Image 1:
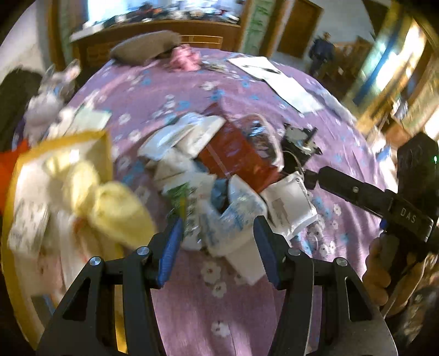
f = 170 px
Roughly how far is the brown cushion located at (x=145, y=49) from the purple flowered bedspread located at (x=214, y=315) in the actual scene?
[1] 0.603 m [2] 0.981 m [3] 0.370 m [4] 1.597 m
1
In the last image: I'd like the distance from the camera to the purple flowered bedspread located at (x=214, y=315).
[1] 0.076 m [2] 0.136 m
2
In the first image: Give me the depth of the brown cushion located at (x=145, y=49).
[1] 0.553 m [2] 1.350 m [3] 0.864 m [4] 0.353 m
4
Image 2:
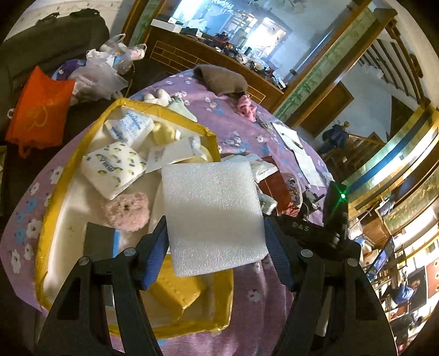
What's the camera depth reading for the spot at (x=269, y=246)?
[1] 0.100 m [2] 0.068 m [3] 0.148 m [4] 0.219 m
1
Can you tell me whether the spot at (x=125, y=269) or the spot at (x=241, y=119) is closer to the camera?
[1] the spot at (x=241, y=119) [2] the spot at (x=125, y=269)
2
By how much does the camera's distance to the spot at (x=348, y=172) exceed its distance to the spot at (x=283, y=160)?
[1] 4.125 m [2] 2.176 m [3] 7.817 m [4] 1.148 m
2
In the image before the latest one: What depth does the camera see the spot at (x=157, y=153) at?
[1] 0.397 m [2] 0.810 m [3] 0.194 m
3
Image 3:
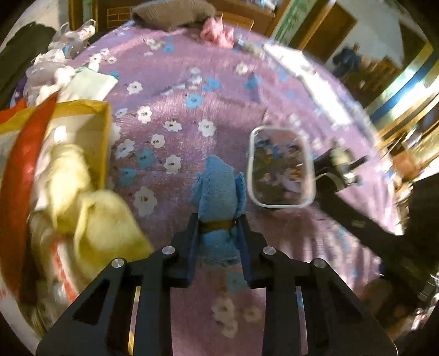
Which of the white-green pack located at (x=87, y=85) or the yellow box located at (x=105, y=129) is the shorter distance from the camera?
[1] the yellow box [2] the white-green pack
1
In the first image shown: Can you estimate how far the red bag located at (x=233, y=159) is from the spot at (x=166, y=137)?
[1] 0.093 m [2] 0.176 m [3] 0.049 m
1
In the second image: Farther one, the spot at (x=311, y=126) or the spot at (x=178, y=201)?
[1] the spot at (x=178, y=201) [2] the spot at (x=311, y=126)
2
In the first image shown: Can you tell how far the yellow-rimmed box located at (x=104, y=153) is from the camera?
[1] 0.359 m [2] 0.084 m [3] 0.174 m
3
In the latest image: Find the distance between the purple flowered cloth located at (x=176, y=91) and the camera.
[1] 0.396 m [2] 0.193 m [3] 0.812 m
2
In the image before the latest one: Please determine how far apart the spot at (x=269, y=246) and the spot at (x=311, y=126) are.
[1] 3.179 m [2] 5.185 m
2
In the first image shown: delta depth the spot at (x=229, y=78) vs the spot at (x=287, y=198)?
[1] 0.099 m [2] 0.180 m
2
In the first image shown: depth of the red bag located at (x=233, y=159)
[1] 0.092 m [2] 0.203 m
2
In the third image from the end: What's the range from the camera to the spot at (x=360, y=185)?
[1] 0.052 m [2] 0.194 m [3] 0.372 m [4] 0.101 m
4
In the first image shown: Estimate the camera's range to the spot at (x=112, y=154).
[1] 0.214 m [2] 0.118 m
1
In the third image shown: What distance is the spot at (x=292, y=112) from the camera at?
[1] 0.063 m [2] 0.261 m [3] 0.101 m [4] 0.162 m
2
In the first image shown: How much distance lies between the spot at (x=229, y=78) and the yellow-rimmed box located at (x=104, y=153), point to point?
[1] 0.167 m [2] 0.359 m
2
